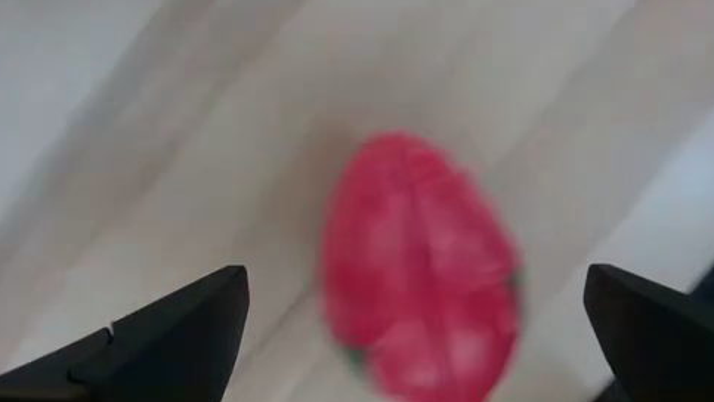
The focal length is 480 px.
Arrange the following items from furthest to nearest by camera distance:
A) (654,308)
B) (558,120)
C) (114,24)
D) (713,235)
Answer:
1. (713,235)
2. (558,120)
3. (114,24)
4. (654,308)

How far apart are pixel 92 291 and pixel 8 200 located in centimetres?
2.9

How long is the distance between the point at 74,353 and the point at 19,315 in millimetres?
73

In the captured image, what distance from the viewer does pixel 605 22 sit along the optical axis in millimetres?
133

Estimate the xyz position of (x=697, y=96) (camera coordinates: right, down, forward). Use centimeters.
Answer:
(10.6, -3.3, 14.4)

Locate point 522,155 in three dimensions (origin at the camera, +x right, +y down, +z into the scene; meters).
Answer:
(0.049, -0.013, 0.138)

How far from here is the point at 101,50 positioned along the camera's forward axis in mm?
113

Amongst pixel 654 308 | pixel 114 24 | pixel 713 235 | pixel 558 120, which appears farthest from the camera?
pixel 713 235

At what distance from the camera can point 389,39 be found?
0.405 feet

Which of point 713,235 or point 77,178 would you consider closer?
point 77,178

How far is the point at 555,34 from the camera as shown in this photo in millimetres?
131

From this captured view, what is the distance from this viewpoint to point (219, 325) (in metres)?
0.092

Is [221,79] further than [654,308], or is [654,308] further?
[221,79]

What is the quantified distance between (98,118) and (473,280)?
94 mm

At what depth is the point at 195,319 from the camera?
0.273 feet

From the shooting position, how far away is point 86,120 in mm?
115

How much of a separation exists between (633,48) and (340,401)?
13.7 cm

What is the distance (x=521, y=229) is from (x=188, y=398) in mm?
103

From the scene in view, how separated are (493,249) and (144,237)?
0.087m

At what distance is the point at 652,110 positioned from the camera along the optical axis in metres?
0.142

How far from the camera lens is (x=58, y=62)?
11.2 centimetres

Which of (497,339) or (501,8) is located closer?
(497,339)

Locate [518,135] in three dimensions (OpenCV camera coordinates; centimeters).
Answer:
(4.7, -1.9, 13.6)
